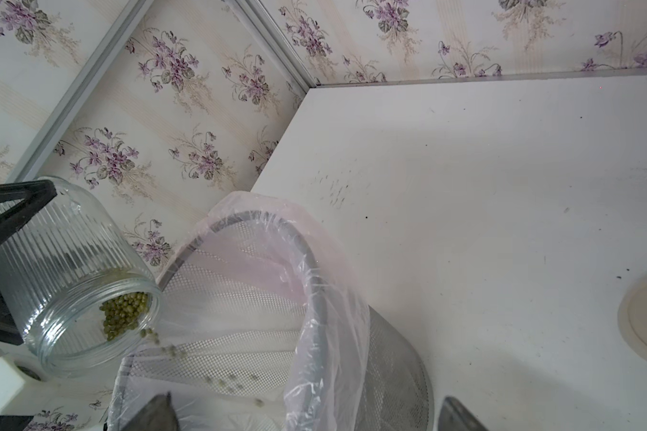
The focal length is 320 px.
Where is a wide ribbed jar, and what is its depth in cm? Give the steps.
Pixel: (67, 264)
Opposite edges: (28, 223), (121, 354)
Span in the image = √((121 − 28)² + (354 − 223)²) = 161 px
True span ≈ 10.6 cm
Distance from the camera = focal length × true span / span in the image = 320 × 10.6 / 161 = 21.1 cm
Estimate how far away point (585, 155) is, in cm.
39.4
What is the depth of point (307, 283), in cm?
21.2
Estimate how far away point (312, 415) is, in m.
0.169
